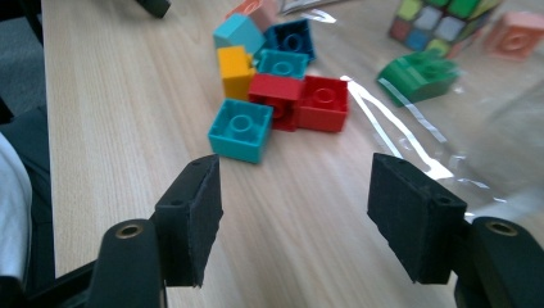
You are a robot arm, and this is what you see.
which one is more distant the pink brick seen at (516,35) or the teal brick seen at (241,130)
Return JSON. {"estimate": "pink brick"}
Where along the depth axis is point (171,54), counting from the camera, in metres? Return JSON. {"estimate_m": 0.240}
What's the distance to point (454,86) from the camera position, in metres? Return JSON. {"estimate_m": 0.220}
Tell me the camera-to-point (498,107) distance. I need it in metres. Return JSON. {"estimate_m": 0.209}
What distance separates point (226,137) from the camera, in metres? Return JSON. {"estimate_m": 0.163}
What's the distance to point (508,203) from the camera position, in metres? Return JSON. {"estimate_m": 0.139}
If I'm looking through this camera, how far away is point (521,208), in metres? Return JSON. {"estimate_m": 0.135}
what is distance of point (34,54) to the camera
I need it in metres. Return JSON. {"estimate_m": 1.127}
